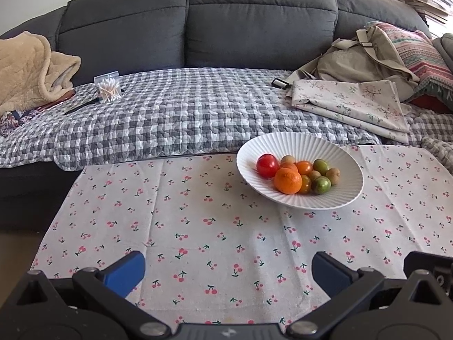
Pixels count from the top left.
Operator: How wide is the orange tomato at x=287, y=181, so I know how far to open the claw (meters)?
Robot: About 0.043 meters across.
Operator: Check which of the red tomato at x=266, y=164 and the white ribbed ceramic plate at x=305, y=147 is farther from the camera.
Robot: The white ribbed ceramic plate is the farther one.
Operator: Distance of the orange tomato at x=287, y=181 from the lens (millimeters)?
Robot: 371 millimeters or so.
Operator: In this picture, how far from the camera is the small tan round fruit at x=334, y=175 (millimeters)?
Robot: Close to 394 millimeters.
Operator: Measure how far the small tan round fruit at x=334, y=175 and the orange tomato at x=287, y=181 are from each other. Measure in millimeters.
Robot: Somewhere around 89 millimeters.
